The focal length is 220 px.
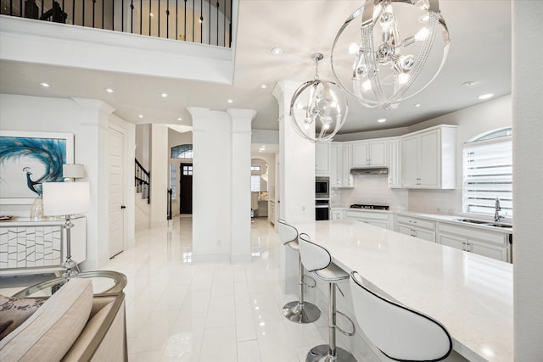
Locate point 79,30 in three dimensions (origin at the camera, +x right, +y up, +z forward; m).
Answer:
(-2.19, 1.71, 2.48)

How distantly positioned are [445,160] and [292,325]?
3.68 meters

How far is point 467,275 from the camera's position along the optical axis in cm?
124

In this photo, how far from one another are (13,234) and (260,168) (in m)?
7.97

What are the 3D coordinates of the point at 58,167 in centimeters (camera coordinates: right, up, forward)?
(-334, 21, 341)

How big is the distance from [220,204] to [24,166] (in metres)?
2.97

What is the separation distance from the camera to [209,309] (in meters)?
2.44

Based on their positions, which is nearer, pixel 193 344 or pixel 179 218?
pixel 193 344

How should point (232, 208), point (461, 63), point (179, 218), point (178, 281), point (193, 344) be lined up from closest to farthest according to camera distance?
1. point (193, 344)
2. point (461, 63)
3. point (178, 281)
4. point (232, 208)
5. point (179, 218)

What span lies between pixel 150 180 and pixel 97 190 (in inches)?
140

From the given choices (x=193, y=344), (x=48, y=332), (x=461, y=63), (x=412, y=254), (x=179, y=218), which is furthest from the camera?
(x=179, y=218)

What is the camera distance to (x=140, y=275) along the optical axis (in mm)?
3338

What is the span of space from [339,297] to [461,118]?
12.5 feet

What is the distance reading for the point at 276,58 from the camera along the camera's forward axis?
2318 millimetres

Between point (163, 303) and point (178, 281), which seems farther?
point (178, 281)

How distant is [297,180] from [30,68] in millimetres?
3404

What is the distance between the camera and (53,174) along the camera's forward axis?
133 inches

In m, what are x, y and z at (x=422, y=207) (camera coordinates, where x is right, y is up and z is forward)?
(3.06, -0.53, 4.40)

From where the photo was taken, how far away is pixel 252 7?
5.43ft

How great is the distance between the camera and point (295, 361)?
1.72 m

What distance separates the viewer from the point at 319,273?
1652mm

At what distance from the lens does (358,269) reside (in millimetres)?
1354

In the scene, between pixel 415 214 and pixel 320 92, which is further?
pixel 415 214
